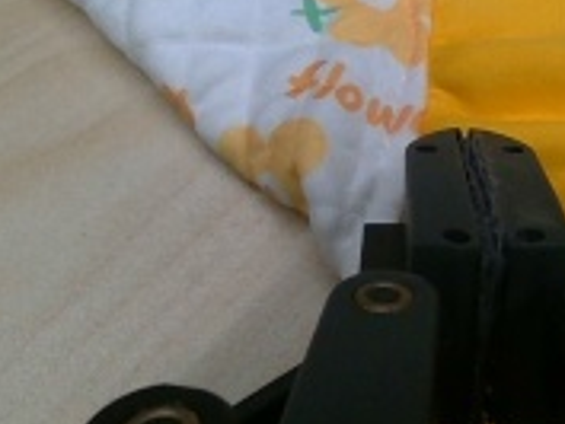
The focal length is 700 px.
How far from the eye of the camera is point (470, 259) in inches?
2.95

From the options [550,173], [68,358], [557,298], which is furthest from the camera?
[68,358]

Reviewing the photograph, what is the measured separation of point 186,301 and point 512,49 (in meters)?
0.071

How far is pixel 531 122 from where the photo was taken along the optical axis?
0.357 ft

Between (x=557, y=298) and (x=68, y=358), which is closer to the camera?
(x=557, y=298)

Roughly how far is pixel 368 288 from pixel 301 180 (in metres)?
0.040

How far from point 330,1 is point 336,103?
25 mm

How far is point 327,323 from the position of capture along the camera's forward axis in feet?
0.224

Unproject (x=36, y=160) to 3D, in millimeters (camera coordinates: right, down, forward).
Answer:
(-41, -9, 128)

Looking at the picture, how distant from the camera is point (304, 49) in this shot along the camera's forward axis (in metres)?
0.123

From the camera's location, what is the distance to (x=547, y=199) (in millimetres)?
81

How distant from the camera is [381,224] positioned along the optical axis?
0.287ft

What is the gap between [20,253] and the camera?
4.77 inches

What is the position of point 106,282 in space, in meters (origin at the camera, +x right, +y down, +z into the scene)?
(-0.027, 0.011, 0.118)

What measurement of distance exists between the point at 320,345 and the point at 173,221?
60mm

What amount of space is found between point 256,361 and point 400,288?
0.044m

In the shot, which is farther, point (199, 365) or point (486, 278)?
point (199, 365)

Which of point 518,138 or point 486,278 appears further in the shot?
point 518,138

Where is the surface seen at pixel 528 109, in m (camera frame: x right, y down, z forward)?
(0.042, -0.017, 0.113)

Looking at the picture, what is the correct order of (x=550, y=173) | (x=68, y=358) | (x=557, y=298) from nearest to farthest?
(x=557, y=298) → (x=550, y=173) → (x=68, y=358)

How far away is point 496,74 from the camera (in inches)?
4.41

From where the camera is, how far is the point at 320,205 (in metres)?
0.105
